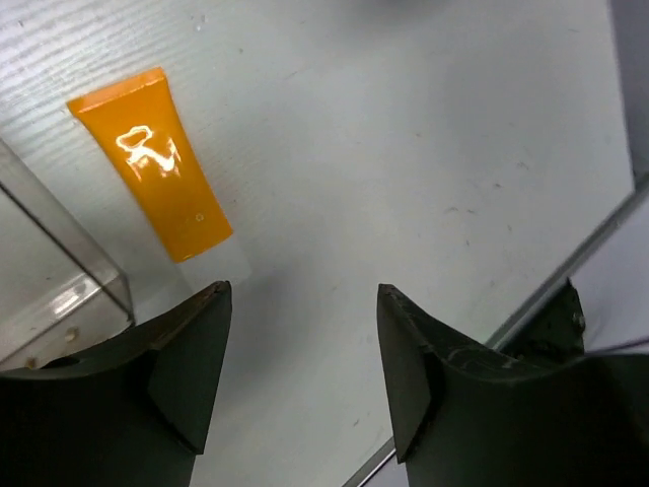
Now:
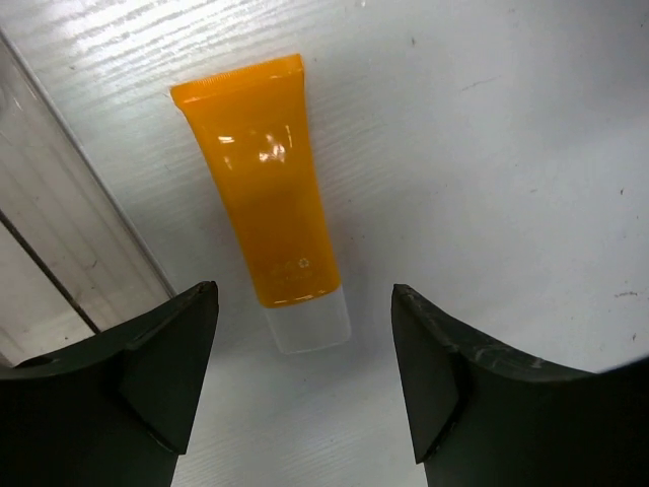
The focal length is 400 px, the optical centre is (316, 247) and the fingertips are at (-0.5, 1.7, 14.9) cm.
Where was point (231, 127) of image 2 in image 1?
[121, 127]
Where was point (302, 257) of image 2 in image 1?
[197, 212]
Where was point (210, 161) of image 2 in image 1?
[111, 158]
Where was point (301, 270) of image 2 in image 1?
[198, 224]
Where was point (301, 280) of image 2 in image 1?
[200, 232]
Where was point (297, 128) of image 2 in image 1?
[172, 122]
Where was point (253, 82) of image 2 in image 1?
[130, 91]
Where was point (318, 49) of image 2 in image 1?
[173, 62]
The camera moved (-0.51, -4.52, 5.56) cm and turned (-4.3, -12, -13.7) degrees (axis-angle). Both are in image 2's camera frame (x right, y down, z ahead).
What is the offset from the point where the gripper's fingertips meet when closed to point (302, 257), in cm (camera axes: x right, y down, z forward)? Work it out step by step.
In image 1: (197, 212)
Lens distortion: small
With the camera's turn undone = (197, 212) rotated by (4.3, 12, 13.7) degrees = (297, 167)
Disparity in y = 167 - 257 = -90 px
Pixels from centre = 167 - 247 = -80 px
Depth = (focal length * move down - pixels from centre * move ahead) / disparity = (400 * (-4.52) - (-80) * 5.56) / (-90) = (-1808 - (-444.8)) / (-90) = -1363.2 / (-90) = 15.1 cm
Right of the camera = (x - centre x) * depth / focal length = (302 - 316) * 15.1 / 400 = -0.5 cm
Down from the camera = (y - centre y) * depth / focal length = (257 - 247) * 15.1 / 400 = 0.4 cm
From the fingertips = (right, down, depth) - fingertips = (-0.5, 0.4, 15.1) - (-0.5, 1.7, 14.9) = (0.0, -1.3, 0.2) cm
Between the fingers? maybe
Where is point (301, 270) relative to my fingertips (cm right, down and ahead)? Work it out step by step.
In image 1: (198, 224)
Lens distortion: small
With the camera's turn undone = (198, 224) rotated by (4.3, 12, 13.7) degrees = (296, 178)
Disparity in y = 178 - 270 = -92 px
Pixels from centre = 178 - 247 = -69 px
Depth = (focal length * move down - pixels from centre * move ahead) / disparity = (400 * (-4.52) - (-69) * 5.56) / (-92) = (-1808 - (-383.64)) / (-92) = -1424.36 / (-92) = 15.5 cm
Right of the camera = (x - centre x) * depth / focal length = (301 - 316) * 15.5 / 400 = -0.6 cm
Down from the camera = (y - centre y) * depth / focal length = (270 - 247) * 15.5 / 400 = 0.9 cm
From the fingertips = (right, down, depth) - fingertips = (-0.6, 0.9, 15.5) - (-0.5, 1.7, 14.9) = (-0.1, -0.8, 0.6) cm
Between the fingers? maybe
